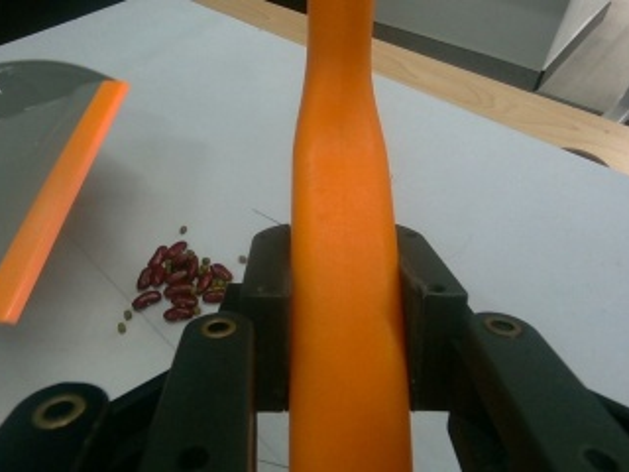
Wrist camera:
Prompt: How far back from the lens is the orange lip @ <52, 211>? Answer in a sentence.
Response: I'd estimate 0.195 m.

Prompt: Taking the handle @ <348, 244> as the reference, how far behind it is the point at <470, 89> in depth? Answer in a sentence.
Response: The point at <470, 89> is 0.325 m farther back.

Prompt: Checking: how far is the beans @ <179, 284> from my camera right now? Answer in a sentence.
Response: I'd estimate 0.243 m.

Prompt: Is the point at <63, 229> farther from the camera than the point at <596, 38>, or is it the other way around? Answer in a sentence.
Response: It's the point at <596, 38>.

